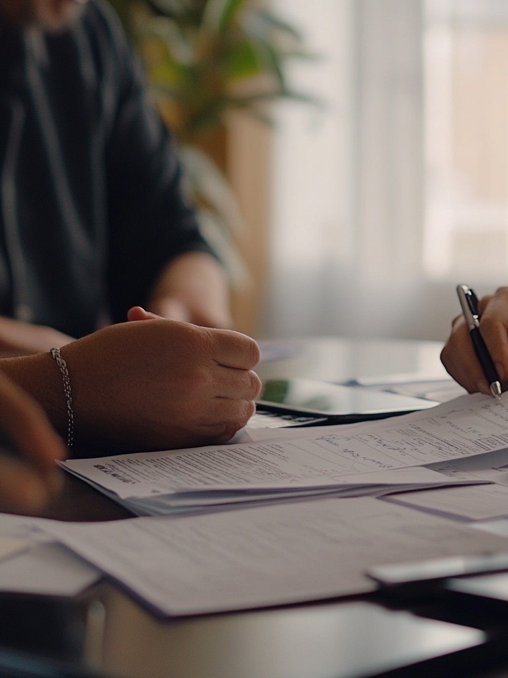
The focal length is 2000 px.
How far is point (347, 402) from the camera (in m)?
1.502
